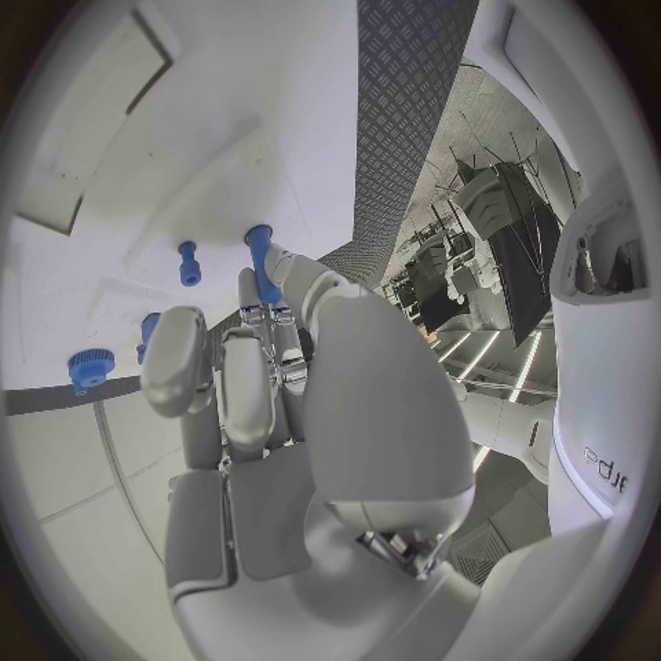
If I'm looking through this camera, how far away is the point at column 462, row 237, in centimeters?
The estimated depth of the point at column 462, row 237 from the camera is 209.3 cm.
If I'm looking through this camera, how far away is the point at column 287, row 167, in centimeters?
The estimated depth of the point at column 287, row 167 from the camera is 8.7 cm.
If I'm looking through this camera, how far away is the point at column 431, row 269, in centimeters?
The estimated depth of the point at column 431, row 269 from the camera is 197.5 cm.
